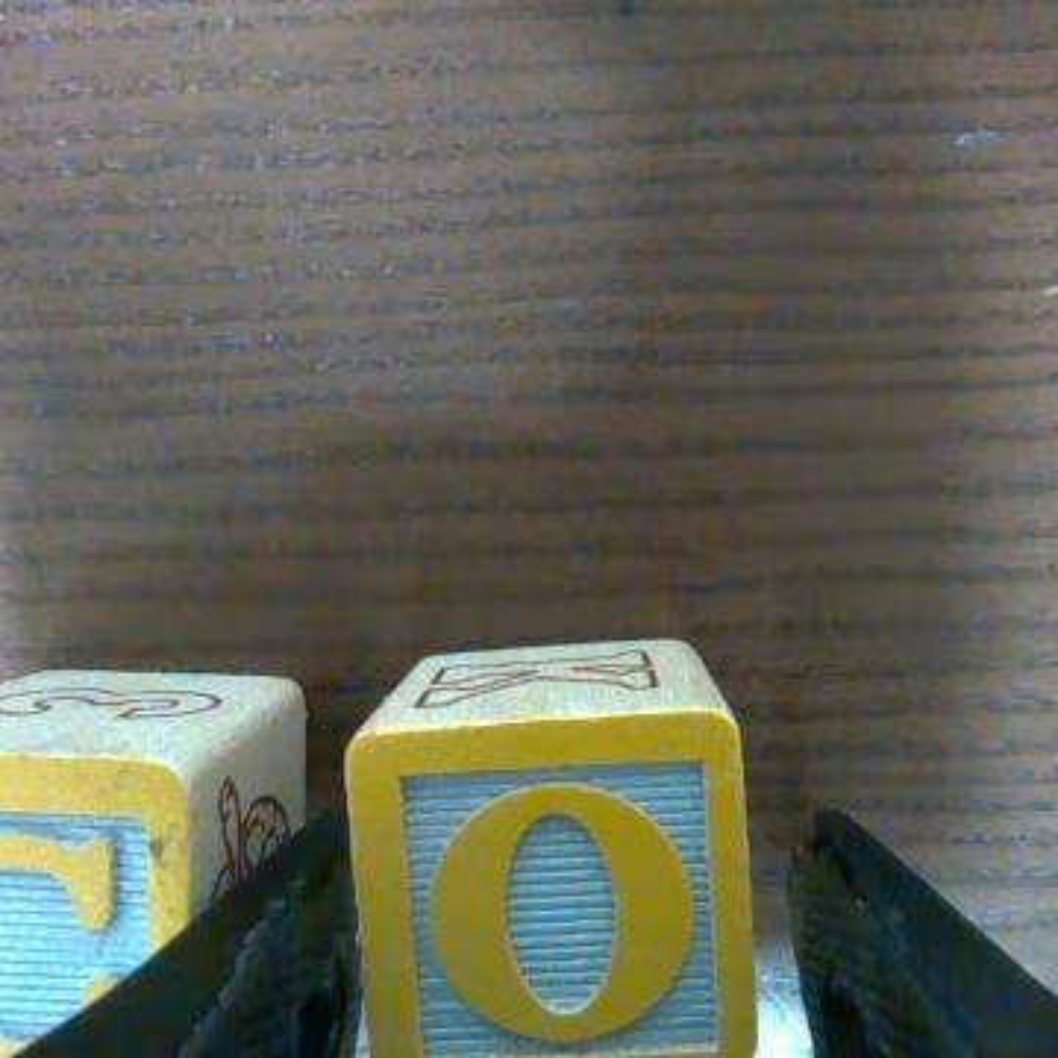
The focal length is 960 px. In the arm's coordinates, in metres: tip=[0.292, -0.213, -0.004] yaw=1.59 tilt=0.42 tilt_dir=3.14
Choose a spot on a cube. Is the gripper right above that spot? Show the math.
Cube: pixel (548, 797)
Spot straight below the gripper: (562, 867)
Error right in the image ≈ -0.001 m
Error up in the image ≈ 0.015 m
Image right, in the arm's axes = (cos(yaw), sin(yaw)) = (cos(1.59), sin(1.59)) = (-0.019, 1.000)
Image up, in the arm's axes = (-sin(yaw), cos(yaw)) = (-1.000, -0.019)
Move = error right × image right + error up × image up = -0.001 × (-0.019, 1.000) + 0.015 × (-1.000, -0.019) = (-0.015, -0.001) m
Target = tip + move = (0.292, -0.213) + (-0.015, -0.001) = (0.277, -0.214) m
Distance to move = √((-0.015)² + (-0.001)²) = 0.015 m
Lined up (within 0.02 m)? 0.015 < 0.02, so yes
